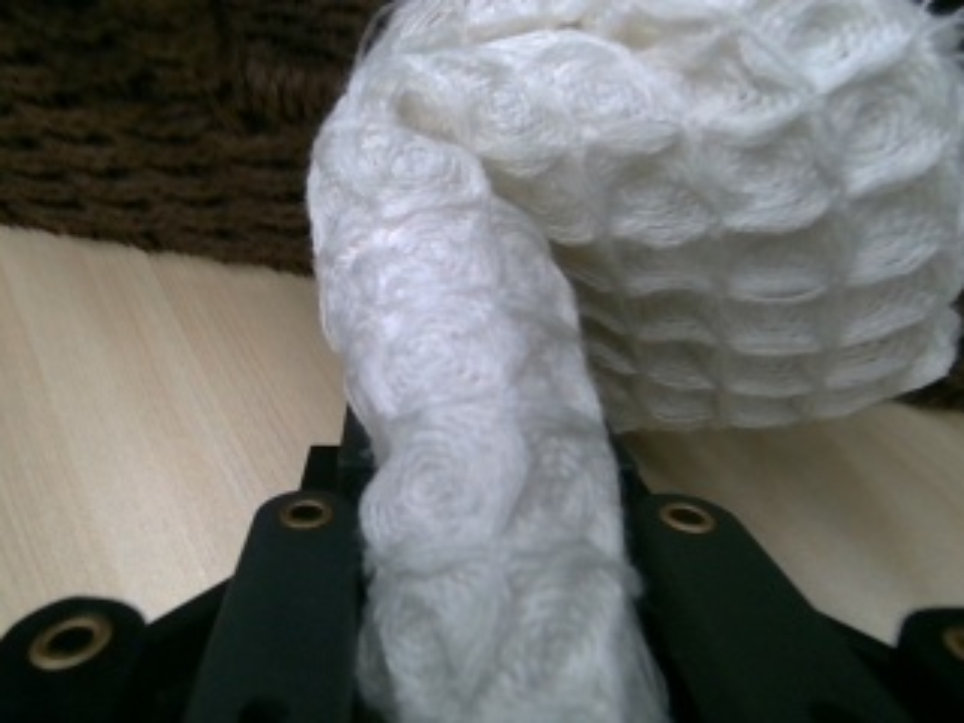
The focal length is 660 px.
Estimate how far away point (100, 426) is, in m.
0.175
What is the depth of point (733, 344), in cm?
8.5
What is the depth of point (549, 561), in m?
0.060
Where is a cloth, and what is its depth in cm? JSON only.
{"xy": [661, 227], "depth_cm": 7.5}
